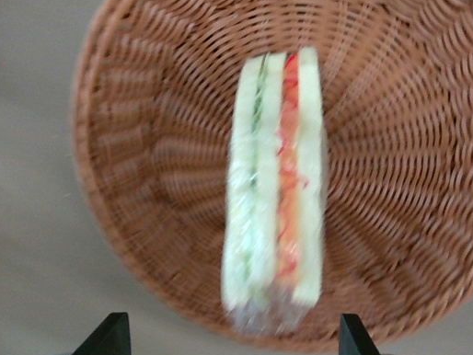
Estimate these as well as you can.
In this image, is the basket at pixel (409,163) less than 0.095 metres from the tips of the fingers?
no

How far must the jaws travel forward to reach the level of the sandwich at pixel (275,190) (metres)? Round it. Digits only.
0.03

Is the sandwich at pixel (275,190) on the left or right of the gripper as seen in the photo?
right

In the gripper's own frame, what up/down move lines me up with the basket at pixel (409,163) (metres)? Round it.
up by 0.07

